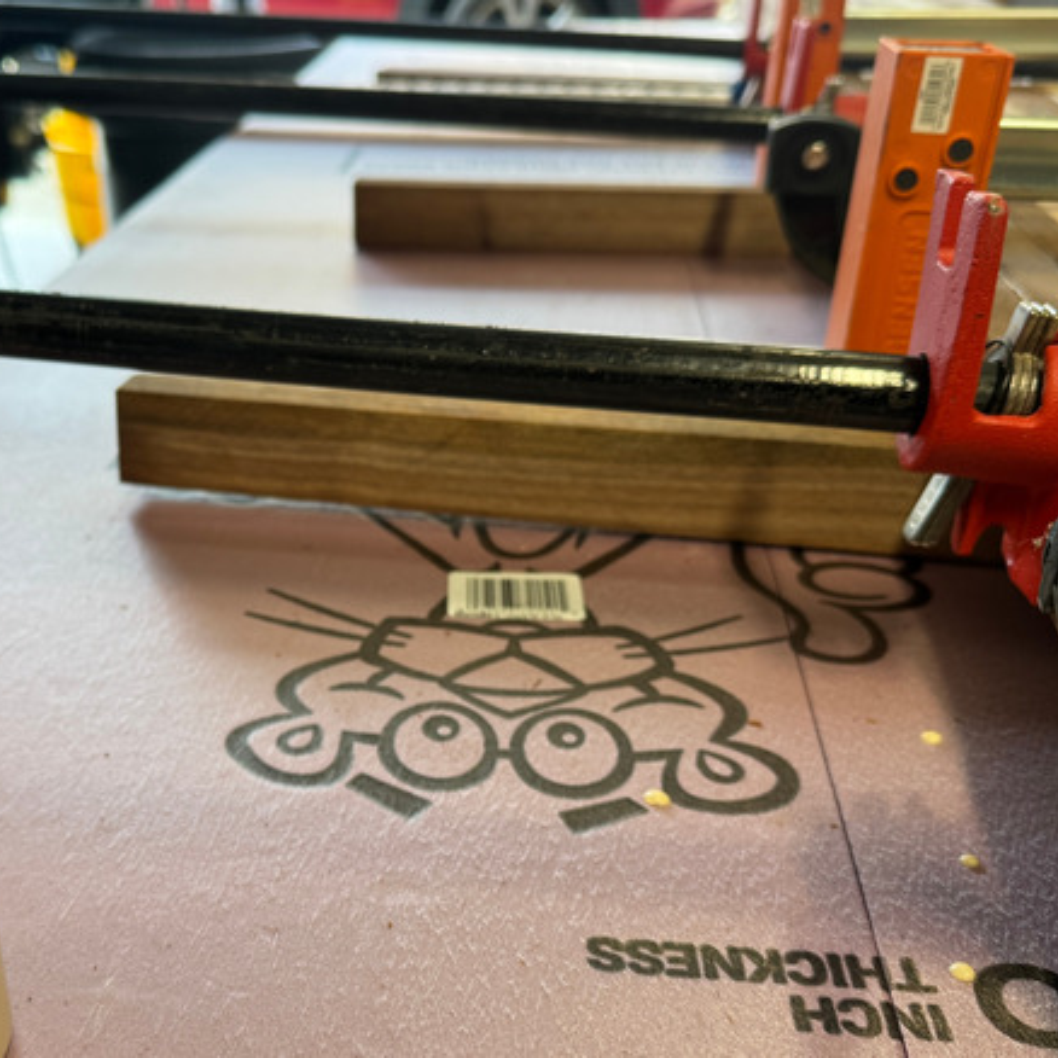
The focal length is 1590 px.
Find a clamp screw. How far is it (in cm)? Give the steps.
Pixel: (998, 402)
Edge pixels: (919, 547), (1049, 305)
Span in the image = √((1049 − 919)² + (547 − 305)²) = 275 px
True span ≈ 7.7 cm
Distance from the camera = focal length × true span ÷ span in the image = 1590 × 7.7 ÷ 275 = 44.5 cm
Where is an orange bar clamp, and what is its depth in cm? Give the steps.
Pixel: (902, 177)
Edge pixels: (851, 349), (957, 42)
Span in the image = √((957 − 851)² + (349 − 42)²) = 325 px
True span ≈ 12.9 cm
Distance from the camera = focal length × true span ÷ span in the image = 1590 × 12.9 ÷ 325 = 63.1 cm
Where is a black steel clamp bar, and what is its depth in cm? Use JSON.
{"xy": [216, 95], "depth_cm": 100.0}
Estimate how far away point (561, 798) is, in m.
0.526
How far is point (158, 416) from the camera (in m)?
0.689
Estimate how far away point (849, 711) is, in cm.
56.6
